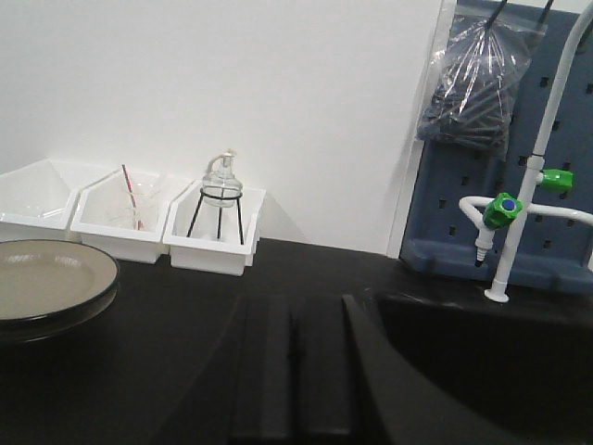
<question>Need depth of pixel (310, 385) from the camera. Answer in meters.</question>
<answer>About 0.084 m</answer>
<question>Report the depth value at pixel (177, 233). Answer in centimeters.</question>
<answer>About 81.9 cm</answer>
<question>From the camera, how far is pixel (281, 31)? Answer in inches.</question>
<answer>About 35.5 in</answer>
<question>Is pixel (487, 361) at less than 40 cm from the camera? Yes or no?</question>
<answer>No</answer>
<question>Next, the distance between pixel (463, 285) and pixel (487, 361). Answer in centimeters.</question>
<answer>About 14.7 cm</answer>
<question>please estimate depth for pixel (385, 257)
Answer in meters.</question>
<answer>About 1.015 m</answer>
